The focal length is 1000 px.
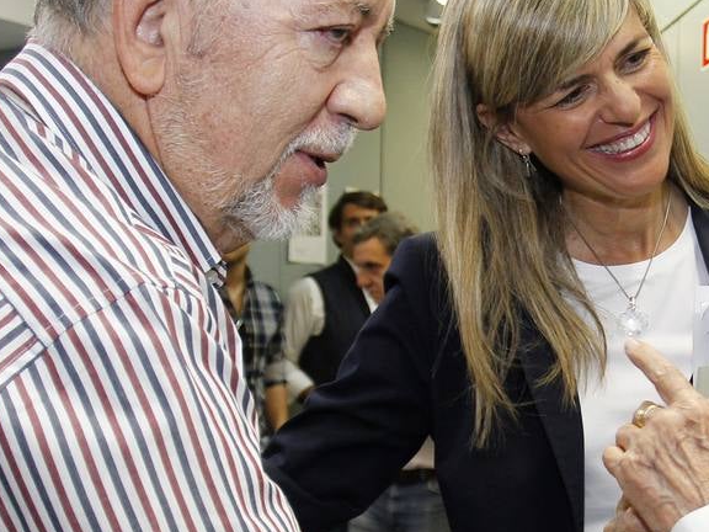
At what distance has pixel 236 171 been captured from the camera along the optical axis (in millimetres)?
1070

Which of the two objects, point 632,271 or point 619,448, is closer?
point 619,448

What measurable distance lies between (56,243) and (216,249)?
0.31 meters

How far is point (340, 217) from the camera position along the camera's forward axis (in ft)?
16.1

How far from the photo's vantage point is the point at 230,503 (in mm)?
745

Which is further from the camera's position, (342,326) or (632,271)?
(342,326)

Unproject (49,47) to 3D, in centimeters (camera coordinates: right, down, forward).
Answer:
(-31, -22, 111)

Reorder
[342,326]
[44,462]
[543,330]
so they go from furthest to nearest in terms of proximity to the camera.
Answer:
[342,326]
[543,330]
[44,462]

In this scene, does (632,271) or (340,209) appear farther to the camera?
(340,209)

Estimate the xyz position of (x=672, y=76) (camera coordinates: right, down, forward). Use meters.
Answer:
(0.54, -0.32, 1.68)

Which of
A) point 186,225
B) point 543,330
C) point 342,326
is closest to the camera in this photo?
point 186,225

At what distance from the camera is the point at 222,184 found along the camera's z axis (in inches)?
42.2

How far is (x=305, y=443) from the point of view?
1644 mm

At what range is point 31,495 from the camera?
28.4 inches

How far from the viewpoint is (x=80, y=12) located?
3.50ft

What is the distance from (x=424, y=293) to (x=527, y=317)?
7.2 inches

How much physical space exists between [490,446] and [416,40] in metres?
6.41

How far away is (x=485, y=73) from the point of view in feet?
5.52

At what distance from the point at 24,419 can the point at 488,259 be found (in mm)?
1047

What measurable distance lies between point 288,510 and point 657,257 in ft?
3.30

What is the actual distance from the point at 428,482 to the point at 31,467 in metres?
3.06

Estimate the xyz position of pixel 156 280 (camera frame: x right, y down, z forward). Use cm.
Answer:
(-15, 1, 81)

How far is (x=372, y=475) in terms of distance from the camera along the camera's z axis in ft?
5.43
